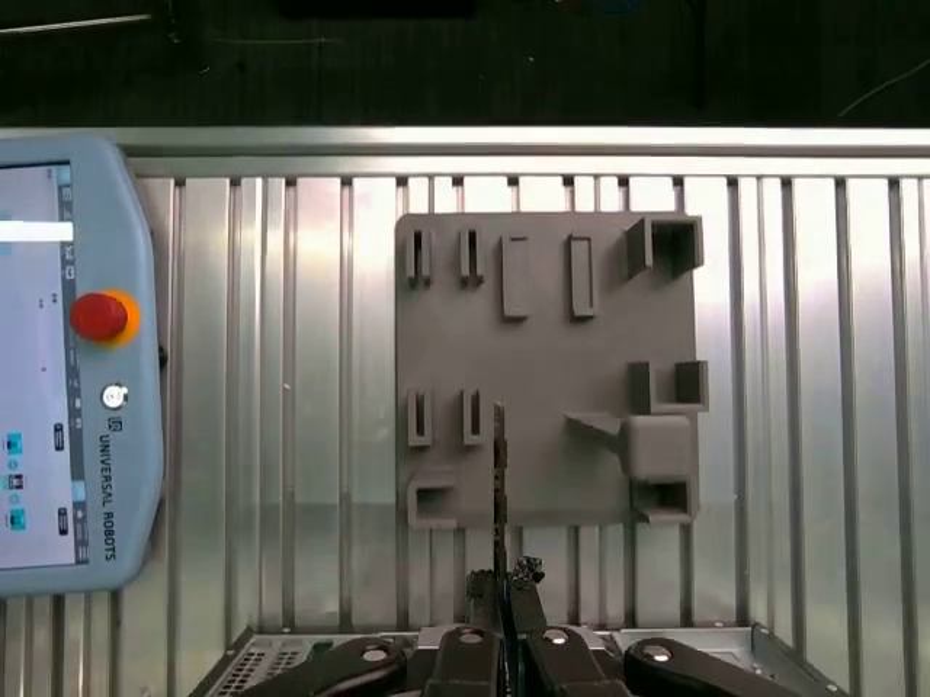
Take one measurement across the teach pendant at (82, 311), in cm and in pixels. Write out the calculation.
True span ~ 29.3 cm
Endpoints: (82, 134), (82, 591)
Span in the image = 591 - 134 = 457 px
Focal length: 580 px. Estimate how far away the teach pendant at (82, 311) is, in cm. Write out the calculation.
Depth = focal length * true span / span in the image = 580 * 29.3 / 457 = 37.2 cm
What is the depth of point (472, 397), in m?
0.382
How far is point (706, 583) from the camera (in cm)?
40.1
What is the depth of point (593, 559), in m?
0.401
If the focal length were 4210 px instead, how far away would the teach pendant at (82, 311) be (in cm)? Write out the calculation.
Depth = focal length * true span / span in the image = 4210 * 29.3 / 457 = 269.9 cm
